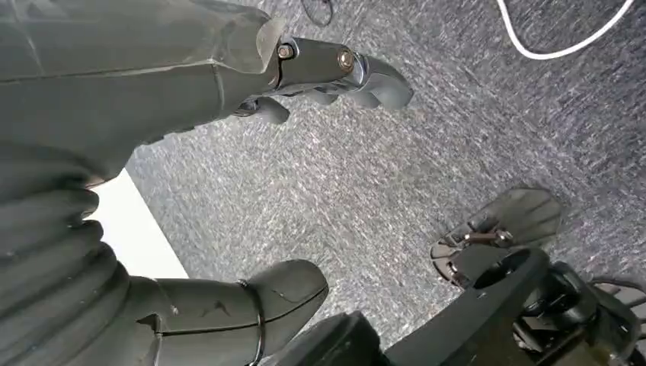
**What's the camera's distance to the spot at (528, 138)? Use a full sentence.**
The spot at (528, 138) has a depth from the camera of 53.2 cm.

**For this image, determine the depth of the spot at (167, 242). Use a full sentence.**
The spot at (167, 242) lies at roughly 127.3 cm from the camera.

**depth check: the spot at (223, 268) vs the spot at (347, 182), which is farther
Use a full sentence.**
Looking at the spot at (223, 268) and the spot at (347, 182), the one further back is the spot at (223, 268).

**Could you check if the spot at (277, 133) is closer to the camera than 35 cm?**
no

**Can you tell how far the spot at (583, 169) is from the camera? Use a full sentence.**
In camera coordinates, the spot at (583, 169) has a depth of 49.7 cm.

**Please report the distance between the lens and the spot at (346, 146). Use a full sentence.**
Measured from the camera, the spot at (346, 146) is 73.3 cm away.

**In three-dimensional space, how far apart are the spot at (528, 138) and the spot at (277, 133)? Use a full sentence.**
Measured point to point, the spot at (528, 138) and the spot at (277, 133) are 55.9 cm apart.

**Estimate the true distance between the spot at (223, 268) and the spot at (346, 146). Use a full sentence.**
The spot at (223, 268) and the spot at (346, 146) are 63.0 cm apart.

